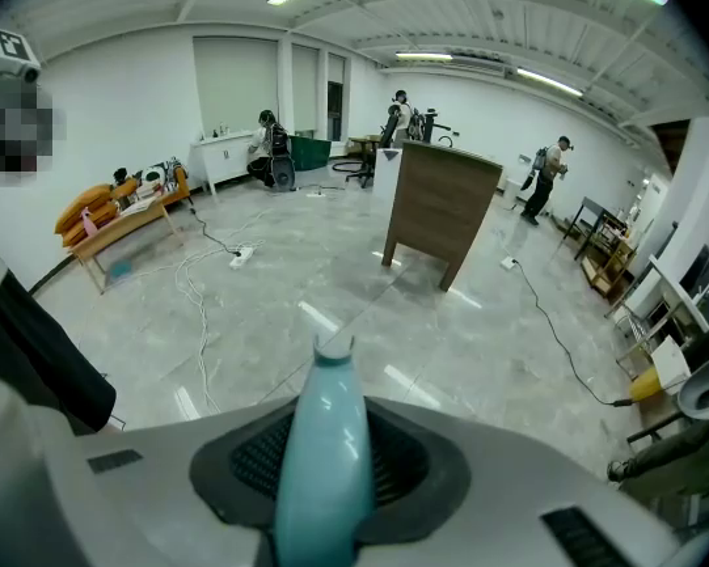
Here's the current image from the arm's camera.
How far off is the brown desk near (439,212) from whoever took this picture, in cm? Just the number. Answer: 94.5
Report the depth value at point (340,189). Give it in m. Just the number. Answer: 2.554
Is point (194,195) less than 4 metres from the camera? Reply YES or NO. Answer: YES
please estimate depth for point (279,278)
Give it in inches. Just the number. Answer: 45.0
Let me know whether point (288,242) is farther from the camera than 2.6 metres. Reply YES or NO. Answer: NO
